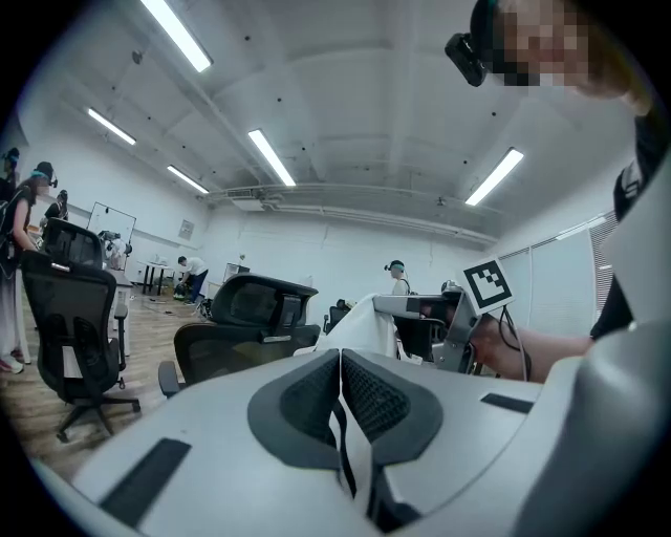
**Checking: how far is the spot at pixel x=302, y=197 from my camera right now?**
Around 386.7 centimeters

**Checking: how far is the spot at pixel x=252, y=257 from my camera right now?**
Around 411.7 centimeters

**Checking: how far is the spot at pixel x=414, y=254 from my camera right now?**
Around 347.6 centimeters

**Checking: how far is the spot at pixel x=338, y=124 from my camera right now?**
Around 218.4 centimeters

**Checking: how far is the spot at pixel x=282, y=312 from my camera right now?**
Around 43.3 centimeters

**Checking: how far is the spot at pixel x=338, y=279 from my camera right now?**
Around 365.2 centimeters

